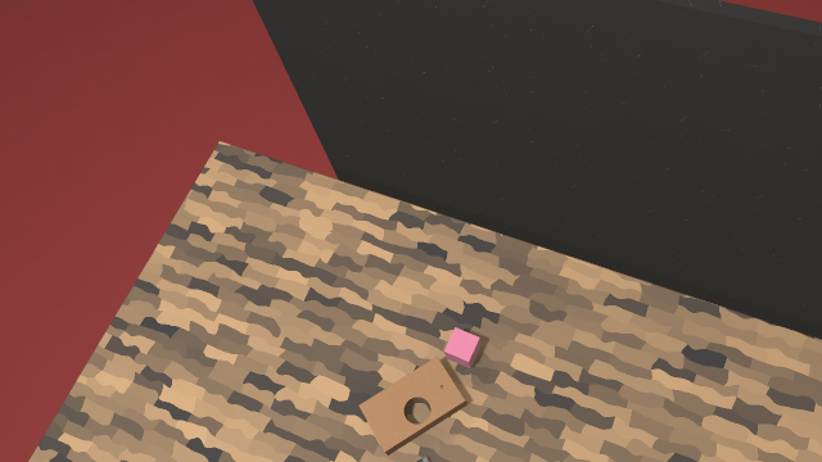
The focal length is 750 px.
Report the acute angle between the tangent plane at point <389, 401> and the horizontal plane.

0°.

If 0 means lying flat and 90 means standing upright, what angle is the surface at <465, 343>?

0°.

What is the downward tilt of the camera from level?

64°.

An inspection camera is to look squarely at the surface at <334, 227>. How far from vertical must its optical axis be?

0°.

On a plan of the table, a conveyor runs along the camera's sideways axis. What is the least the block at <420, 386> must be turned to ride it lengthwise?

31°.

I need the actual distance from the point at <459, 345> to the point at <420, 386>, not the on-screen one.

77mm.

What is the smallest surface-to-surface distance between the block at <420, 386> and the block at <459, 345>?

11mm.

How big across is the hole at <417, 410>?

37mm.

